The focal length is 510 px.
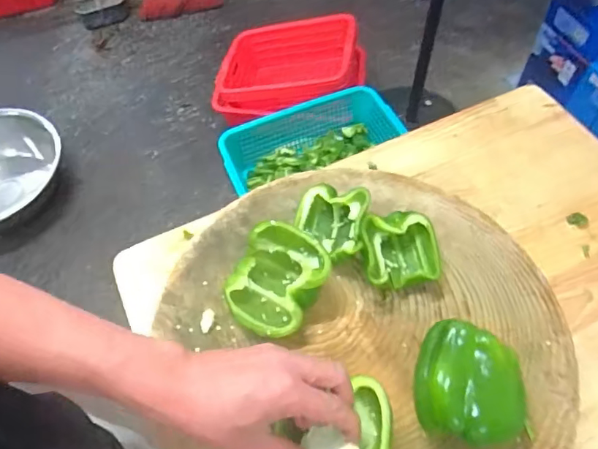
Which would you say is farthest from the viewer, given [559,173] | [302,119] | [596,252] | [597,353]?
[302,119]

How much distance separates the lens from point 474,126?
84.9 cm

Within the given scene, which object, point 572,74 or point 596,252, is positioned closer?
point 596,252

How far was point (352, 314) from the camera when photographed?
528 millimetres

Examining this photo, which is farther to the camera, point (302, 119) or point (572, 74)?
point (572, 74)

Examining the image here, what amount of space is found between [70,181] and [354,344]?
64.27 inches

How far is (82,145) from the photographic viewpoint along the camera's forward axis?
6.453ft

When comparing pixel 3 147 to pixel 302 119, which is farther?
pixel 3 147

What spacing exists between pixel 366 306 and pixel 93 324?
0.893 ft

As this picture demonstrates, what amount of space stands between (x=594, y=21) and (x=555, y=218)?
1.05m

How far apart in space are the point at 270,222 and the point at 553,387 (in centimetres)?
31.0

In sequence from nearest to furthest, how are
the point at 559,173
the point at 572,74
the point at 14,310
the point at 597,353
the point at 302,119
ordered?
1. the point at 14,310
2. the point at 597,353
3. the point at 559,173
4. the point at 302,119
5. the point at 572,74

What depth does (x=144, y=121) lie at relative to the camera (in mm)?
1975

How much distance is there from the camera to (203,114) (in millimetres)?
1937

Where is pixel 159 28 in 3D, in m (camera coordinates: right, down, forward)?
(-0.613, -0.861, 2.228)

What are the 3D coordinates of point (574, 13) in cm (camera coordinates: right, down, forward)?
(82.9, -63.4, 151.7)

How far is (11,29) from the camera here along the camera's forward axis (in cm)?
231.2

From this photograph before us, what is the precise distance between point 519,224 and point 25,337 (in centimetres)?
65.8

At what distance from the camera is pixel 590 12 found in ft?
4.81

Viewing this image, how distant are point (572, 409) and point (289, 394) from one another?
27.5 cm

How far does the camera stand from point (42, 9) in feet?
7.71

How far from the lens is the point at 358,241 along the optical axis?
0.52m

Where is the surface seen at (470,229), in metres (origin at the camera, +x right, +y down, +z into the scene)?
(0.192, 0.005, 0.564)
